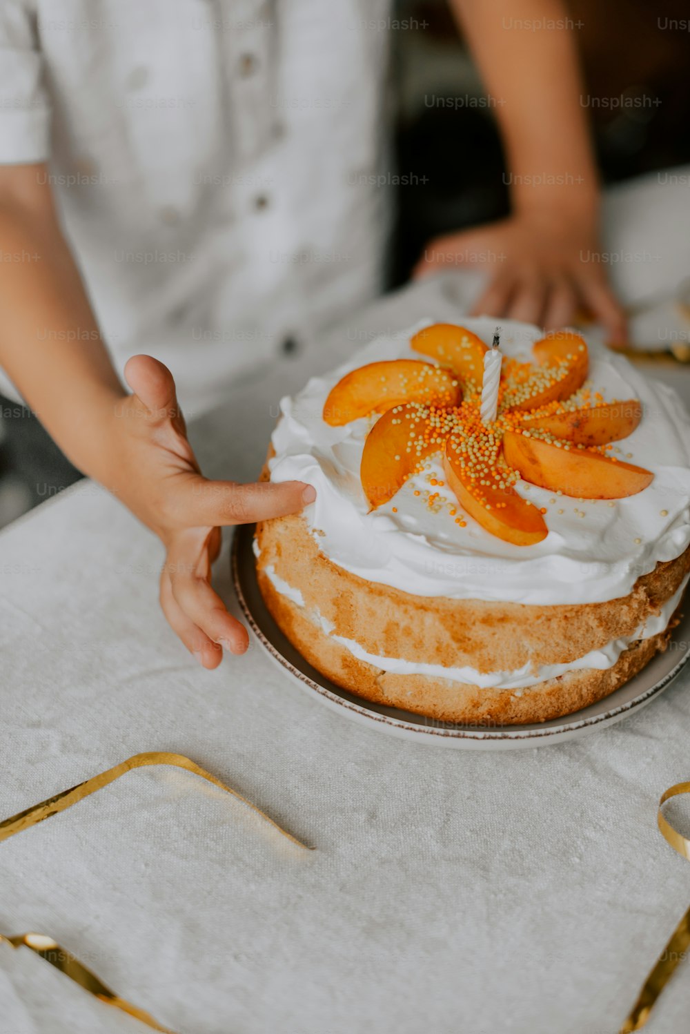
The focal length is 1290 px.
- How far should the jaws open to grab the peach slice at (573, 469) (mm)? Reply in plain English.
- 21 mm or so.
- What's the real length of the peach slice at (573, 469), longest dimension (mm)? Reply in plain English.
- Estimated 64 mm.
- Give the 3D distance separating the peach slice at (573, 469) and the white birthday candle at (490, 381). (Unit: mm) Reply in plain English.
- 52 mm
